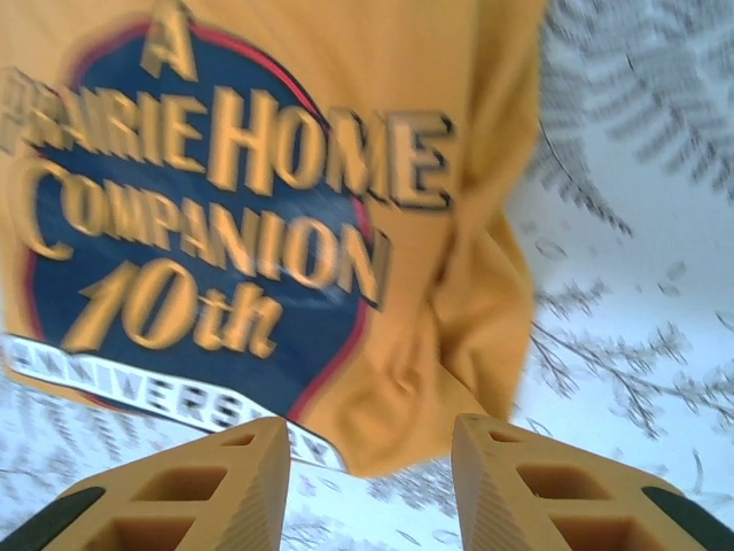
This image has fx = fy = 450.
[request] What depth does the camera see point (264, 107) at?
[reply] Around 14.3cm
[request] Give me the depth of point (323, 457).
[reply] Around 15.2cm
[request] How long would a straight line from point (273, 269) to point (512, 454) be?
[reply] Around 10.4cm
